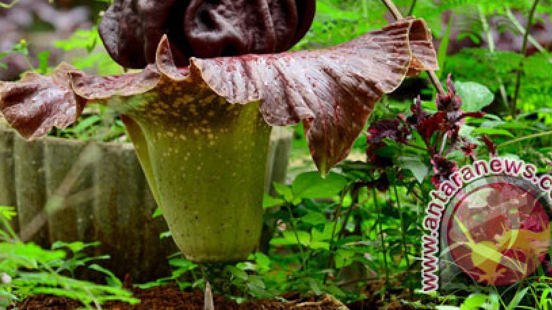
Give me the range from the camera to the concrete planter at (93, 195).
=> 1.350 metres from the camera.
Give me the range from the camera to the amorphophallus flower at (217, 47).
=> 1.131 metres from the camera.
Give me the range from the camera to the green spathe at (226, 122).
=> 1.115 metres from the camera.
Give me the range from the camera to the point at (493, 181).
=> 1.146 metres from the camera.
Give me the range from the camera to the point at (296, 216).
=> 1.310 metres from the camera.
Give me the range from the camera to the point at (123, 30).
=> 1.174 metres from the camera.
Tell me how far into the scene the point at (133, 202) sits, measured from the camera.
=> It's 1.340 metres away.
